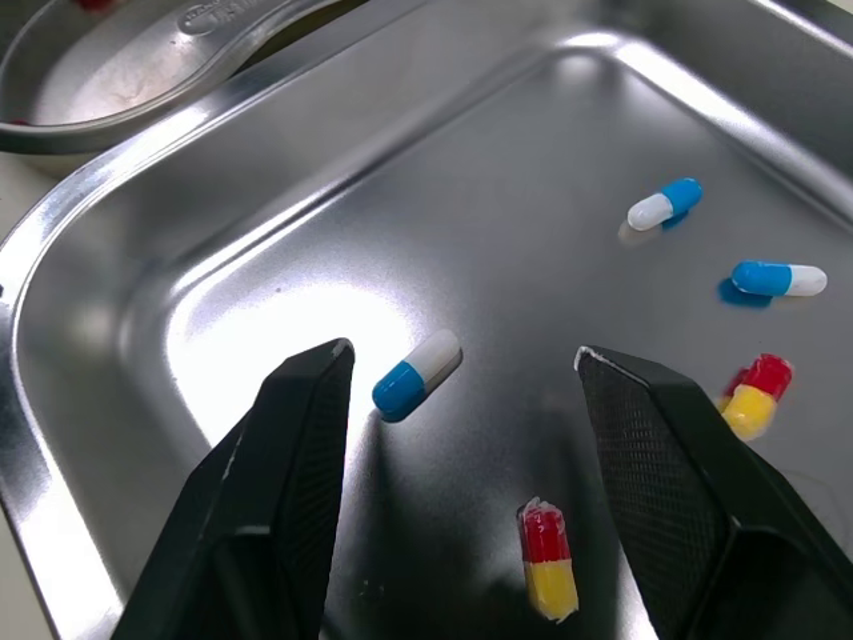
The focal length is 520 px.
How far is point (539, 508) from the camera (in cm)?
10.4
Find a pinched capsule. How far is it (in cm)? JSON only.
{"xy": [552, 592], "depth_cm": 9.7}
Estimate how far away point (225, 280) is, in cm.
13.2
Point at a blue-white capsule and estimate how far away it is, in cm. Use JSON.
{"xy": [397, 394], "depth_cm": 11.6}
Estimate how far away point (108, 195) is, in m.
0.12
